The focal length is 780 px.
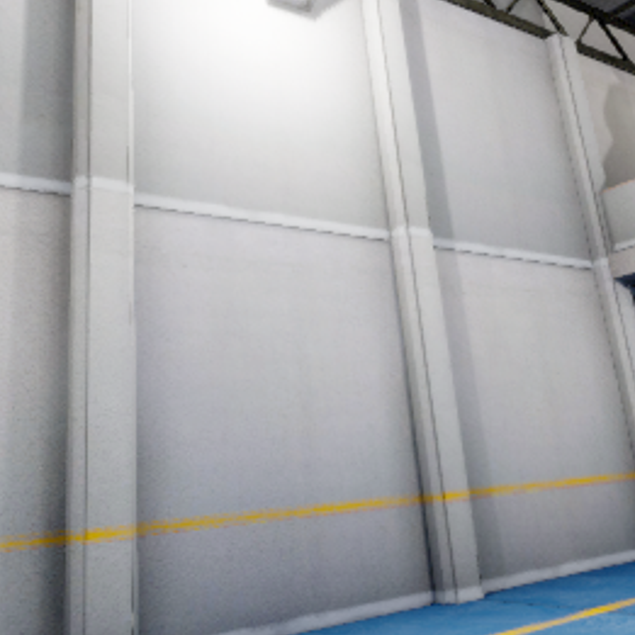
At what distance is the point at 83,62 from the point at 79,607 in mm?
4795

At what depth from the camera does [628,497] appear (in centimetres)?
1119

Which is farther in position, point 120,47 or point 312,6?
point 312,6

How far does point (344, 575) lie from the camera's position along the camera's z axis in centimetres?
814

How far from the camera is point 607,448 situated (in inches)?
439

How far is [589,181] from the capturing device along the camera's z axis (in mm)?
12103

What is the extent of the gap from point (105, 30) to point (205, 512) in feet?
15.5

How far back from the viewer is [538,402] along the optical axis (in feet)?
34.5

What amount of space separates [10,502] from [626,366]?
28.4ft

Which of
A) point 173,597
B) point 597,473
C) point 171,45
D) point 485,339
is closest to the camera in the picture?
point 173,597

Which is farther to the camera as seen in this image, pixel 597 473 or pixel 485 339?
pixel 597 473

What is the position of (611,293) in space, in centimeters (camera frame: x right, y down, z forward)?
(435, -43, 1177)

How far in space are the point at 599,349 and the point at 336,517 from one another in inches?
212

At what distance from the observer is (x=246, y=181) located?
838cm

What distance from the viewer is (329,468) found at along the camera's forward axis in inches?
326

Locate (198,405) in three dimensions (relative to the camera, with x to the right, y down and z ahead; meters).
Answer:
(-1.14, 0.78, 7.52)

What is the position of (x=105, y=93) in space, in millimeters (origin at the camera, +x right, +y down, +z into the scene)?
(-2068, -2195, 7273)

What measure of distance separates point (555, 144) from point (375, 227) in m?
4.44

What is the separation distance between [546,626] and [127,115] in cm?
594

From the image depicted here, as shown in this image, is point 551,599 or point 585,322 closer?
point 551,599

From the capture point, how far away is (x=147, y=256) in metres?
7.48

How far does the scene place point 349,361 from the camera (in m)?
8.73

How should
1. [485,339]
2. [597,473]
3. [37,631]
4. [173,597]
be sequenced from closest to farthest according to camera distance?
1. [37,631]
2. [173,597]
3. [485,339]
4. [597,473]
